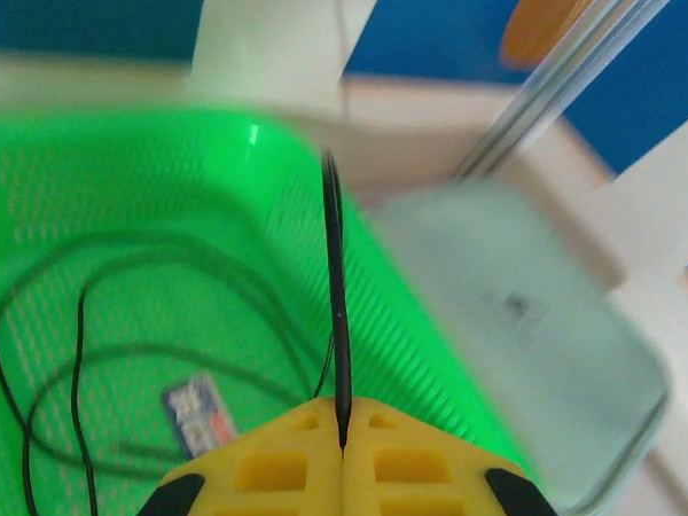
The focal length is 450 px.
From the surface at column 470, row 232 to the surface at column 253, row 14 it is 239 mm.
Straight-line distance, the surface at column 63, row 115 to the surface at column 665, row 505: 606 mm.
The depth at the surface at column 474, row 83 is 460 mm.
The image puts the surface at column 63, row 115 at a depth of 270 mm.
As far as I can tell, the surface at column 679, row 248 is 450 mm from the camera.
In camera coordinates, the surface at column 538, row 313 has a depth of 374 mm.
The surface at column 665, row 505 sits 438 mm from the camera.
